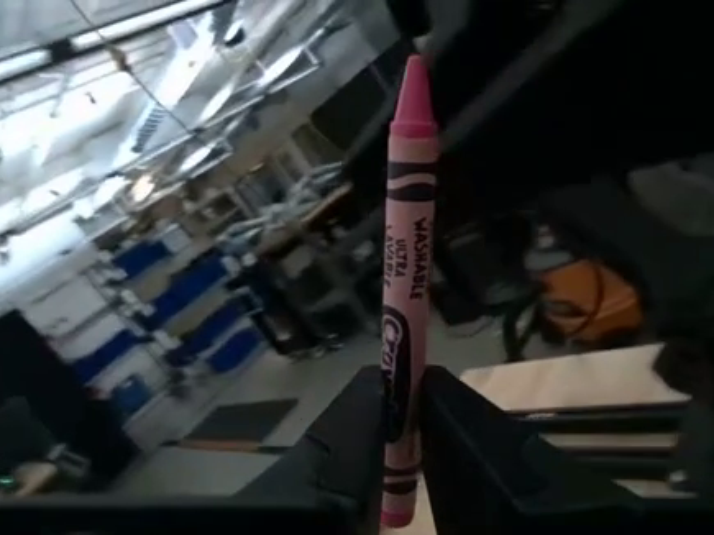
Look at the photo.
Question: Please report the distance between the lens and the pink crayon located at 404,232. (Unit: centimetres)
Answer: 9.3

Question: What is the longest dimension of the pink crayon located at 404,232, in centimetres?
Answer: 8.9

